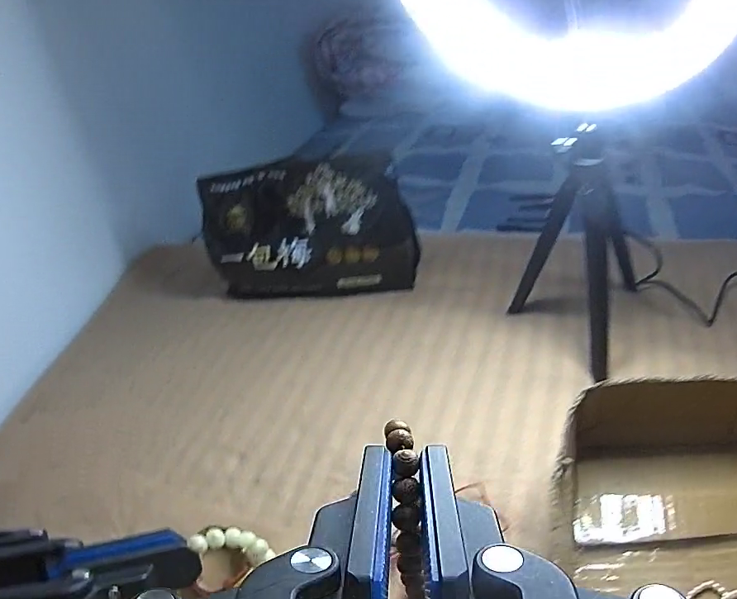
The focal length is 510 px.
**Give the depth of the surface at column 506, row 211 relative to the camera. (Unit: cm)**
67.0 cm

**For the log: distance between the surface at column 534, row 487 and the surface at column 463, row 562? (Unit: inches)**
10.9 in

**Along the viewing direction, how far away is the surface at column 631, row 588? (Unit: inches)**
9.2 in

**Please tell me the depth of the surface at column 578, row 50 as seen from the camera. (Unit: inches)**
11.7 in

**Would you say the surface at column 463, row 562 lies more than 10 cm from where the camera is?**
nope

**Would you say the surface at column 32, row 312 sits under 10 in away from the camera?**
nope

